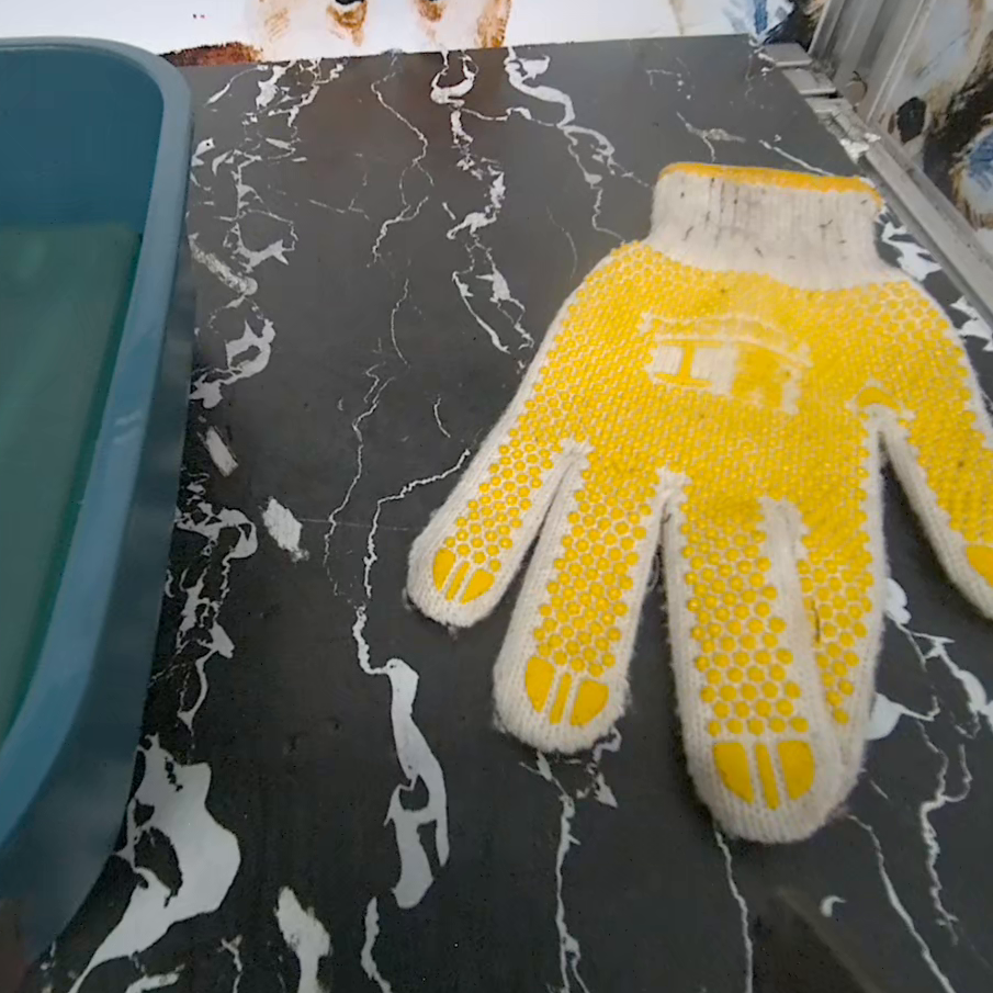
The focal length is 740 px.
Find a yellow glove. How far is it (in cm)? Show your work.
Location: (735, 483)
Edges: (563, 307), (874, 683)
Size in pixels = sqrt((874 - 563)^2 + (683 - 307)^2) = 488 px
Physical size ≈ 13.4 cm
Distance from the camera = focal length * physical size / size in pixels = 740 * 13.4 / 488 = 20.3 cm
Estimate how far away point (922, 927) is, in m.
0.15
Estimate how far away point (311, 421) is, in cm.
22.9
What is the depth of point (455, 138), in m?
0.33
